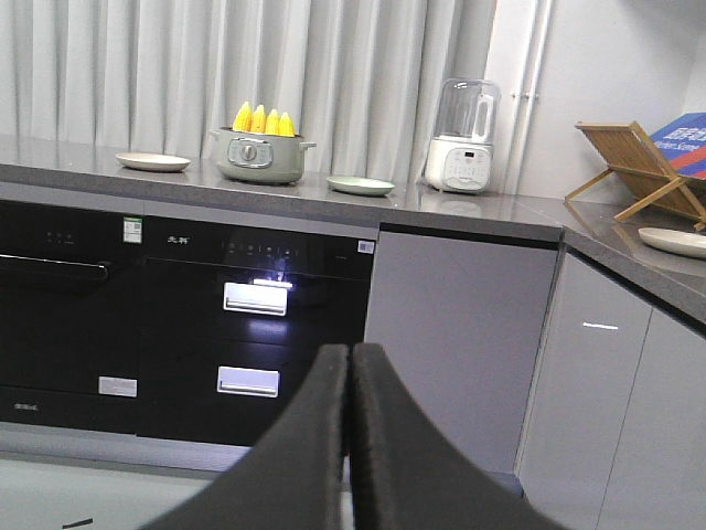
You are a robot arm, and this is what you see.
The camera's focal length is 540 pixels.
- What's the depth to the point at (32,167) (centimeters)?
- The point at (32,167) sits about 134.3 cm away.
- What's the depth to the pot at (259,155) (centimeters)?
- The pot at (259,155) sits about 143.9 cm away.
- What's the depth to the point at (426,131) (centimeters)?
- The point at (426,131) sits about 195.4 cm away.
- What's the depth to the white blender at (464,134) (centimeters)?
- The white blender at (464,134) sits about 183.6 cm away.
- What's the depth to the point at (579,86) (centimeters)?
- The point at (579,86) sits about 190.8 cm away.
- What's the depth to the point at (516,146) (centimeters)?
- The point at (516,146) sits about 190.5 cm away.
